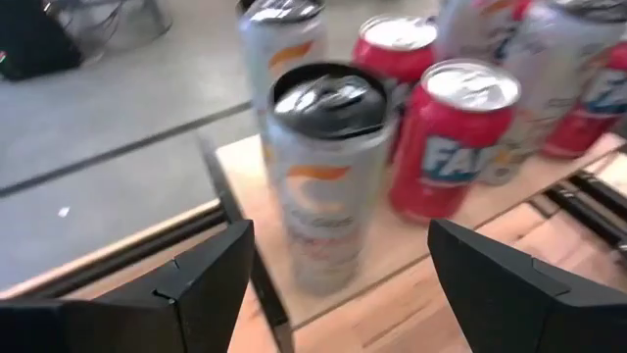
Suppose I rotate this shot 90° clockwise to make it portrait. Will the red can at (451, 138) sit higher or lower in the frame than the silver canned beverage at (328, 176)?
lower
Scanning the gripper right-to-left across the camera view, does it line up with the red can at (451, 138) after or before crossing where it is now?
before
